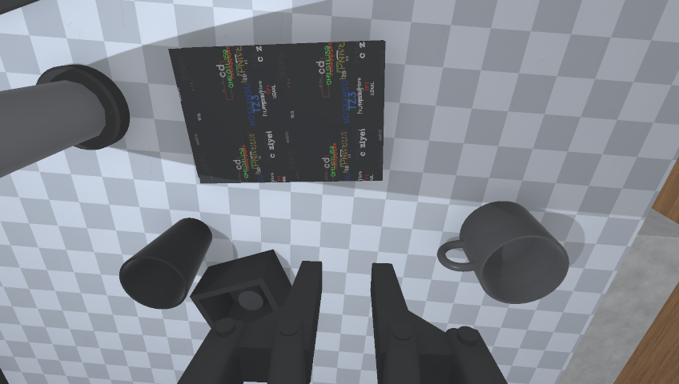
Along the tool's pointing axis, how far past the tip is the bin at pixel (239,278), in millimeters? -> 244 mm.
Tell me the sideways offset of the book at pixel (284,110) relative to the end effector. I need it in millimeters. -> Left by 67 mm.
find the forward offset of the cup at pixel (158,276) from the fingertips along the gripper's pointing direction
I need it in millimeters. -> 231 mm.
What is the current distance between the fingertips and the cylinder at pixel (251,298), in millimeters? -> 372 mm.
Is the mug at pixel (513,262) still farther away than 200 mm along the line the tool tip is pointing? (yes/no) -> Yes.
